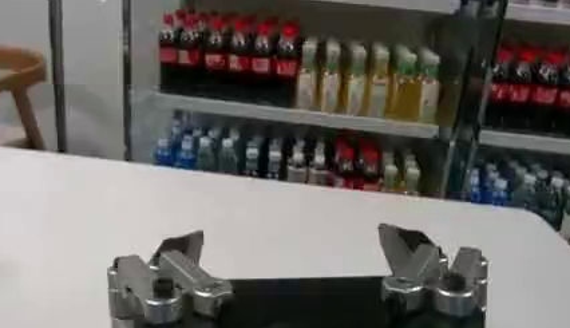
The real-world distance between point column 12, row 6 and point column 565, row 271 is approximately 2.27 metres.
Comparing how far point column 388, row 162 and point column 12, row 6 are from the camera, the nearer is point column 388, row 162.
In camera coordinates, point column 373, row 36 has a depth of 1.61 metres.
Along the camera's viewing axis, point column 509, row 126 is 1.32 metres out.
